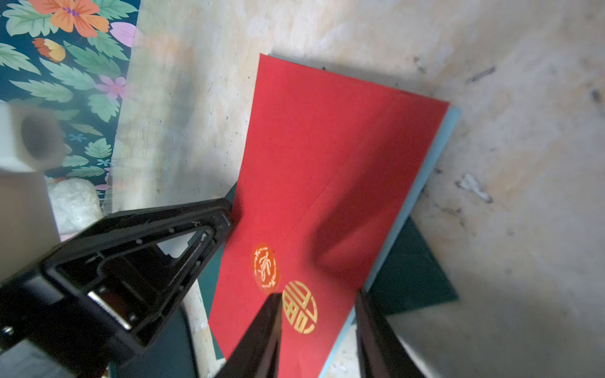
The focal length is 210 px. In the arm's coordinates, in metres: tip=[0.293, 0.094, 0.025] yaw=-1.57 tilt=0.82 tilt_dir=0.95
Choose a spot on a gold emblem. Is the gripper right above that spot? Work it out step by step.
Gold emblem: pixel (300, 308)
Going straight down, the gripper lands at: (325, 296)
Gap right in the picture ≈ -0.016 m
Gap up in the picture ≈ -0.012 m
Picture right, in the arm's axes = (cos(yaw), sin(yaw)) = (cos(-1.57), sin(-1.57)) = (0.001, -1.000)
Picture up, in the arm's axes = (-sin(yaw), cos(yaw)) = (1.000, 0.001)
Move = gap right × picture right + gap up × picture up = -0.016 × (0.001, -1.000) + (-0.012) × (1.000, 0.001) = (-0.012, 0.016) m
Goal = tip + move = (0.293, 0.094) + (-0.012, 0.016) = (0.281, 0.110) m
Distance to move = √((-0.012)² + 0.016²) = 0.02000 m
Lined up (within 0.02 m)? 0.02000 ≥ 0.02, so no
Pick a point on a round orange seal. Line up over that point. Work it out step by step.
Round orange seal: pixel (265, 267)
Going straight down, the gripper lands at: (325, 296)
Gap right in the picture ≈ -0.048 m
Gap up in the picture ≈ 0.000 m
Picture right, in the arm's axes = (cos(yaw), sin(yaw)) = (cos(-1.57), sin(-1.57)) = (0.001, -1.000)
Picture up, in the arm's axes = (-sin(yaw), cos(yaw)) = (1.000, 0.001)
Move = gap right × picture right + gap up × picture up = -0.048 × (0.001, -1.000) + 0.000 × (1.000, 0.001) = (0.000, 0.048) m
Goal = tip + move = (0.293, 0.094) + (0.000, 0.048) = (0.293, 0.142) m
Distance to move = √(0.000² + 0.048²) = 0.048 m
Lined up already (within 0.02 m)? 0.048 ≥ 0.02, so no
